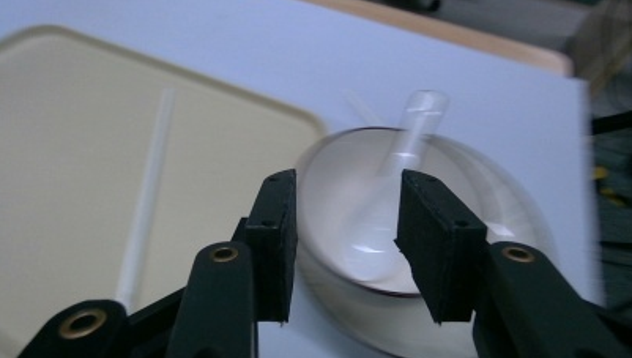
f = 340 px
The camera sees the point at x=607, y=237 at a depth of 1.02 m.
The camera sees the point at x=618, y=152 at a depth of 1.24 m.
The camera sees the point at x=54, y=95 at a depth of 0.34 m.
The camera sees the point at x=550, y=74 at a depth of 0.40 m.
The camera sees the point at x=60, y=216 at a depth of 0.25 m.
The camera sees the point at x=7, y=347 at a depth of 0.20 m.
